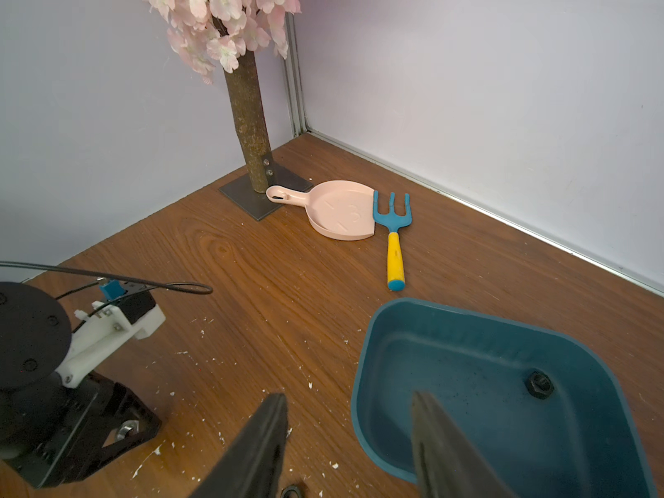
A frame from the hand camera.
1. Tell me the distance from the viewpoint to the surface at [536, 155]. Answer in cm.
43.9 centimeters
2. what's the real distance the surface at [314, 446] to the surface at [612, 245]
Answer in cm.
51.7 centimeters
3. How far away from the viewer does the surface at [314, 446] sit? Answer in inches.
11.8 inches
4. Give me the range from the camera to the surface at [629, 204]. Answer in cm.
38.9 centimeters
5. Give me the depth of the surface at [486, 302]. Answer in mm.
405 millimeters
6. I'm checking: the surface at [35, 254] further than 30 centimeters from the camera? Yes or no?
yes
